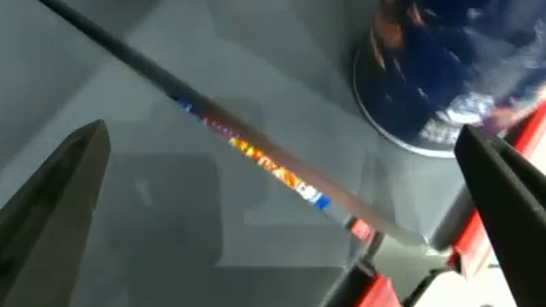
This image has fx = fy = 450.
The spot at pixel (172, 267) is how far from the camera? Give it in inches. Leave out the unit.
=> 6.4
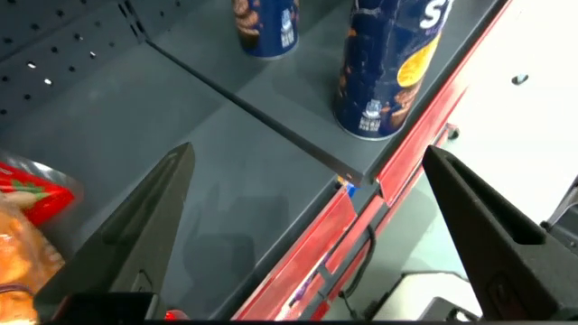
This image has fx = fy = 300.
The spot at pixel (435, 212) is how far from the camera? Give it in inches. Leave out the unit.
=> 45.5
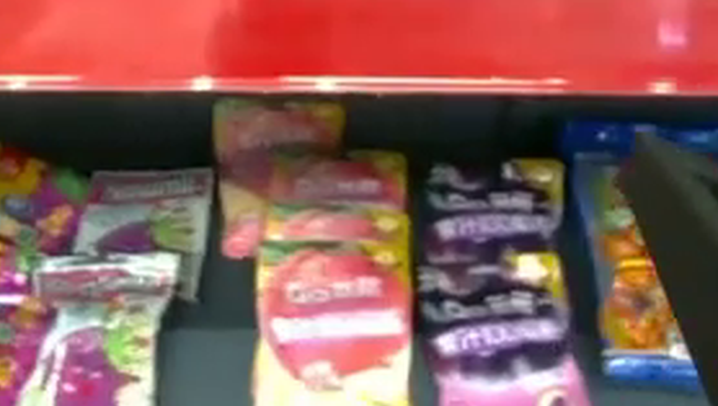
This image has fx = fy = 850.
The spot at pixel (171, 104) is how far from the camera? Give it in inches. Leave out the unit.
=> 27.7
